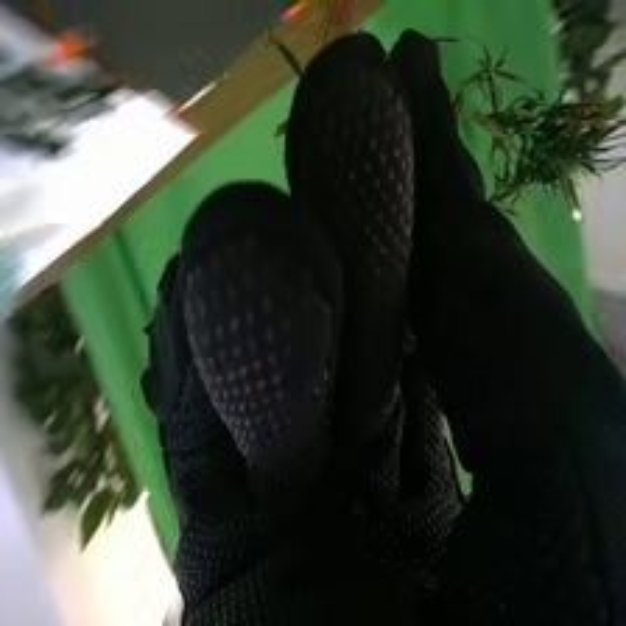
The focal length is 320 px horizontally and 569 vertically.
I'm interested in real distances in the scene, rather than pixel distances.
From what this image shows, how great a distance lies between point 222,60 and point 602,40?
2.976 m

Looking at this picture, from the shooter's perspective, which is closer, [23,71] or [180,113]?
[23,71]

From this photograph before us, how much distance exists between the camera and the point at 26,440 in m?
2.502

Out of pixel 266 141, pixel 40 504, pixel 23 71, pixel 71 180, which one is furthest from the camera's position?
pixel 40 504

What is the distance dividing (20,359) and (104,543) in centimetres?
116.6

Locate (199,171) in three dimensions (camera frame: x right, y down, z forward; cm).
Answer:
(-45.9, -30.9, 124.3)

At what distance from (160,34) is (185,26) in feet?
0.057

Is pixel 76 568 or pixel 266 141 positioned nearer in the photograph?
pixel 266 141

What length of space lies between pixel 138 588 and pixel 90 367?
147.8 cm

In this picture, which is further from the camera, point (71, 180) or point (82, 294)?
point (82, 294)

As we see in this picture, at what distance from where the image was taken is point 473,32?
1204 mm

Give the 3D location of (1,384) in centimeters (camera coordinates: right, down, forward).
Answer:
(-242.5, 31.7, 241.9)

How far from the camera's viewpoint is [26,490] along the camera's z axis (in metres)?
2.456

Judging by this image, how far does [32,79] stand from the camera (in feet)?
0.548

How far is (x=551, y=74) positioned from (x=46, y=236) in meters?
1.476

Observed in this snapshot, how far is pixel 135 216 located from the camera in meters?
1.293

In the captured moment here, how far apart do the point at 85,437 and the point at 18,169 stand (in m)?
3.148

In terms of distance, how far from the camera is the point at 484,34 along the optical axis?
119.5cm

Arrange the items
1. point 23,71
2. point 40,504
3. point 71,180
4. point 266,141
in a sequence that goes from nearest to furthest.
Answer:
1. point 23,71
2. point 71,180
3. point 266,141
4. point 40,504

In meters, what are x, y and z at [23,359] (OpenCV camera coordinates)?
(-2.342, 0.216, 2.507)

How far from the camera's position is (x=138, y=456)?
1.369 meters

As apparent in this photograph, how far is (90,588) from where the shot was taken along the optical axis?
276.0cm

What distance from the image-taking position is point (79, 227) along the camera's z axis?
347mm
